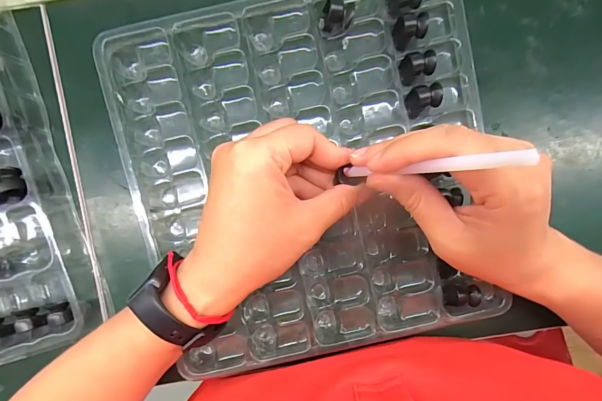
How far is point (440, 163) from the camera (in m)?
0.177
